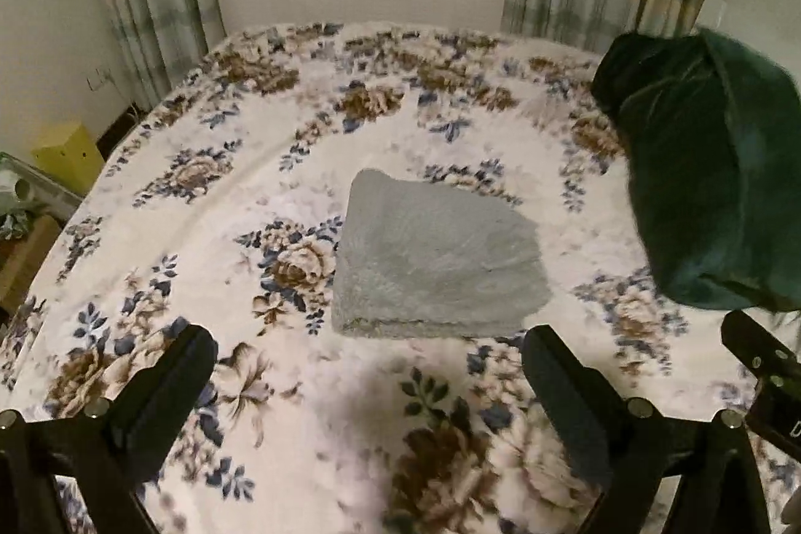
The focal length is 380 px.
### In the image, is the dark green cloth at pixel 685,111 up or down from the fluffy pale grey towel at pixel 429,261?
up

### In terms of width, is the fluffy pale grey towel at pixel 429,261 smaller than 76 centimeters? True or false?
true

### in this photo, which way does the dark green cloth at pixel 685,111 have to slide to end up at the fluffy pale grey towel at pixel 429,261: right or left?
left

